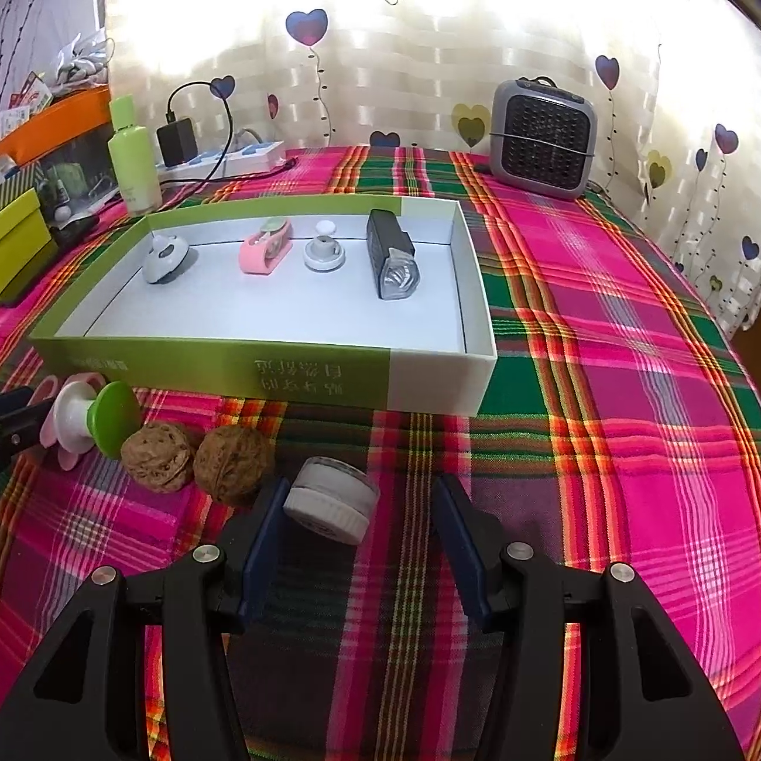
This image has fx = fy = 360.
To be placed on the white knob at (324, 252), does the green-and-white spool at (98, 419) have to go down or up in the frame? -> Up.
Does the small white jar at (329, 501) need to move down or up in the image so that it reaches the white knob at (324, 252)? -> Up.
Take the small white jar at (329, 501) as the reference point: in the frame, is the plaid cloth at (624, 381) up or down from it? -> Up.
